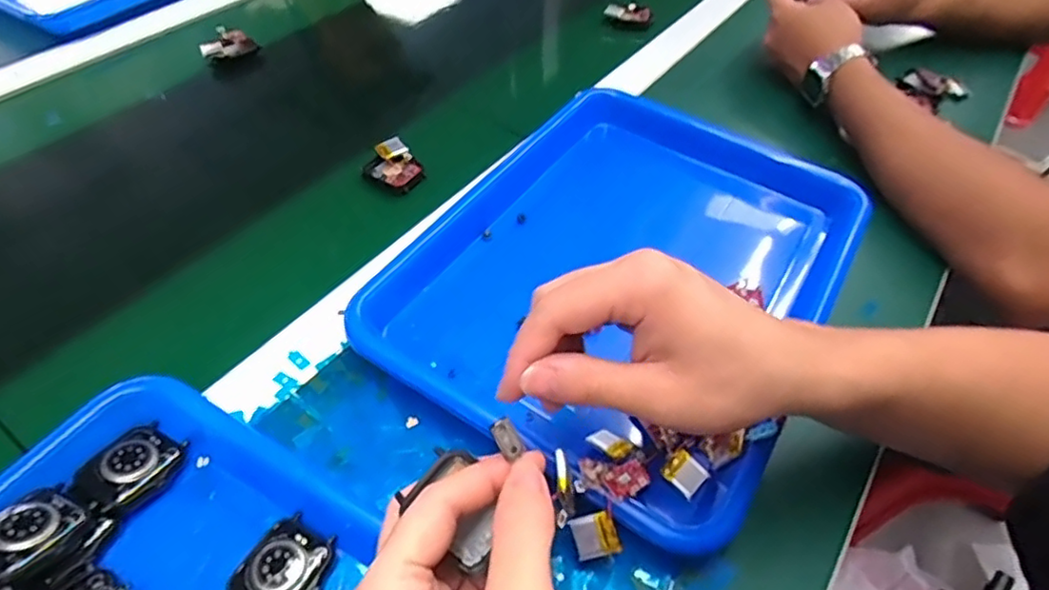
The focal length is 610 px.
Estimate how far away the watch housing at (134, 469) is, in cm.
31.5
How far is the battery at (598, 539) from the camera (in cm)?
29.9
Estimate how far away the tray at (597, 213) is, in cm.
43.0
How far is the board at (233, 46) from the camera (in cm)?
61.0
